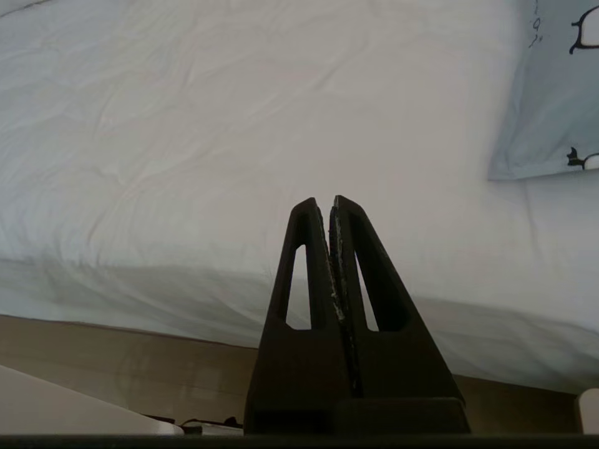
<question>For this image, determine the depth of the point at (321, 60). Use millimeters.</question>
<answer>701</answer>
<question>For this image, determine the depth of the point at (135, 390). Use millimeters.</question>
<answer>1163</answer>
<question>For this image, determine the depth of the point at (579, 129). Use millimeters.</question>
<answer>399</answer>
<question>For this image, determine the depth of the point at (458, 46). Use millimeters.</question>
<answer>625</answer>
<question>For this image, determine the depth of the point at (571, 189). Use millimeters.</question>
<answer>440</answer>
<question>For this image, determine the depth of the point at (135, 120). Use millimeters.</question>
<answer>748</answer>
